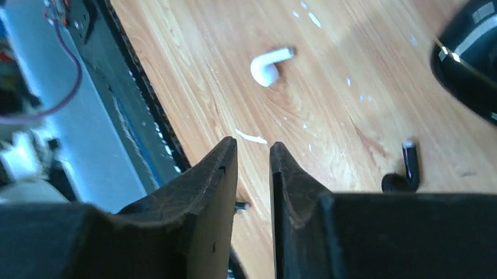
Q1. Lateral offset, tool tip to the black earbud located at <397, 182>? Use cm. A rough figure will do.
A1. right 7

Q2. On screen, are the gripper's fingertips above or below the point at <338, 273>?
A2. above

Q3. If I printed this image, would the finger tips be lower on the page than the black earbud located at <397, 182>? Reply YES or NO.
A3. NO

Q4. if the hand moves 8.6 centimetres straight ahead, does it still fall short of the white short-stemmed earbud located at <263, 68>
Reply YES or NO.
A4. NO

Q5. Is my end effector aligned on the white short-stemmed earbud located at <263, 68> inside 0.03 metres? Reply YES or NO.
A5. YES

